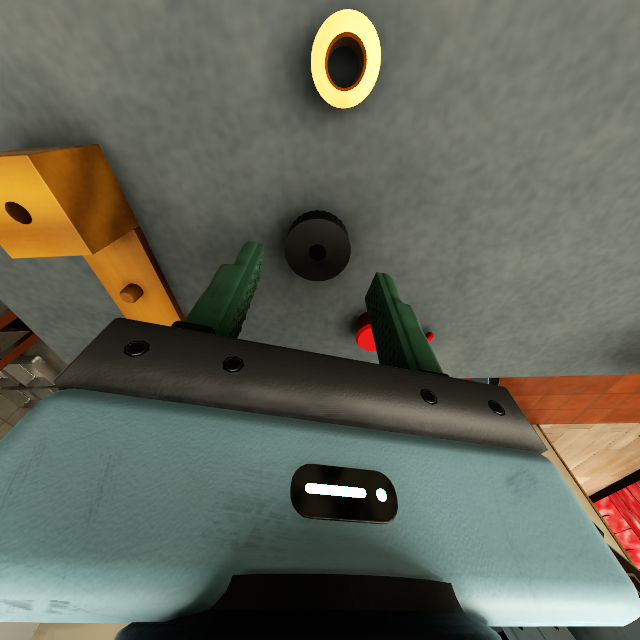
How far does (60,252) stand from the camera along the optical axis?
0.488 feet

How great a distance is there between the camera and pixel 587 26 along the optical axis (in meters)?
0.12

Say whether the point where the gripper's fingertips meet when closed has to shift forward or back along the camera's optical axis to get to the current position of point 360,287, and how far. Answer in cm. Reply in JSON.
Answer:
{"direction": "forward", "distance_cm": 7.1}

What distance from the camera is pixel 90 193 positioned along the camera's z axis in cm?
15.0

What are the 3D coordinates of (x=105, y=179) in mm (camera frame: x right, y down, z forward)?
(-135, -89, 160)

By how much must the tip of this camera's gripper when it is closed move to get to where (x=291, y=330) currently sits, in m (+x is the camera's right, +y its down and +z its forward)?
(-0.027, 0.038, 0.103)

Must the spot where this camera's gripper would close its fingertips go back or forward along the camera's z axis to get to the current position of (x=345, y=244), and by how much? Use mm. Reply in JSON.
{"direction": "forward", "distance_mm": 26}

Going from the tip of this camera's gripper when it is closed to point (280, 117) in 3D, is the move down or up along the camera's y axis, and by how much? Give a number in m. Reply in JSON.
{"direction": "up", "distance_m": 0.090}

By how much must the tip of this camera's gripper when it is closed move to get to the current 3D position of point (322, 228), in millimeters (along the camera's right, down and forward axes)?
(3, -33, 19)

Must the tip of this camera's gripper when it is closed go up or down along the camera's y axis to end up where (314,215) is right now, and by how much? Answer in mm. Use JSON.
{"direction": "up", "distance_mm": 43}

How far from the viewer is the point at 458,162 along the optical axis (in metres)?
0.16

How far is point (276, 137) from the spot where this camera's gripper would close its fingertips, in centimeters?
8.7

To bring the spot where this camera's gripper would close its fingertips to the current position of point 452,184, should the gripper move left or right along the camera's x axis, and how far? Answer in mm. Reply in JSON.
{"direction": "right", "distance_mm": 89}

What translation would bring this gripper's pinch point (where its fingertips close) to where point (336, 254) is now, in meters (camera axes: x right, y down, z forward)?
(0.013, -0.019, 0.031)

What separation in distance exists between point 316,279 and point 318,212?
47mm

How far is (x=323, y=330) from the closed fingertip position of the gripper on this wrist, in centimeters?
11.0

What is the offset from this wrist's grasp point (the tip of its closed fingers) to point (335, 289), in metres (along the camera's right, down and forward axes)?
(0.015, 0.001, 0.072)

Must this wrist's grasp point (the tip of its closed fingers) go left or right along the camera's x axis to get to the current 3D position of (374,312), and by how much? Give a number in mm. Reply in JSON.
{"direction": "right", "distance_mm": 30}

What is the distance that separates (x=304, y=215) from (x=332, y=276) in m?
0.05

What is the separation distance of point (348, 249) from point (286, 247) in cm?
4.4
